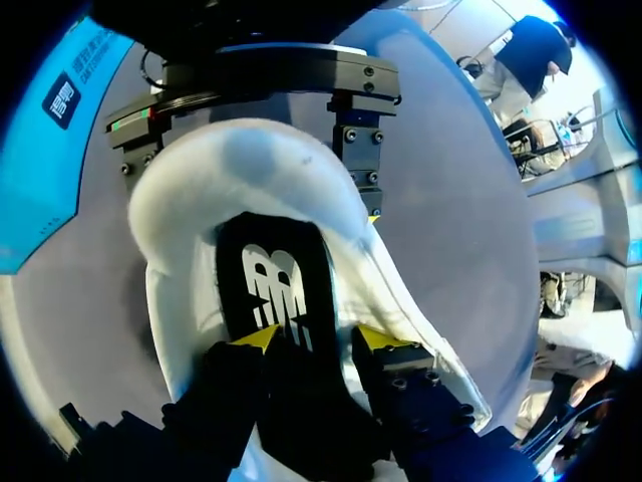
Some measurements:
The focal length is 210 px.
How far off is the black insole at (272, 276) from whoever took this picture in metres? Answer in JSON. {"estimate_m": 0.100}
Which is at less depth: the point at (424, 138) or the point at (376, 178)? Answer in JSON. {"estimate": "point at (376, 178)"}
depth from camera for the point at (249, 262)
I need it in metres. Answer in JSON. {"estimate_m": 0.097}
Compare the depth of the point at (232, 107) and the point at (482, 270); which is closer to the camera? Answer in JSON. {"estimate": "point at (232, 107)"}
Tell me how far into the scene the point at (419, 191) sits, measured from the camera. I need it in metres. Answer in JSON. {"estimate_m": 0.175}
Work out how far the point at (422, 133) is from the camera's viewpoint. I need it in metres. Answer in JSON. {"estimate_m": 0.187}
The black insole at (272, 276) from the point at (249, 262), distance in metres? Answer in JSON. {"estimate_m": 0.013}
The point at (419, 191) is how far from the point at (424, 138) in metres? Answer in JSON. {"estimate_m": 0.070}
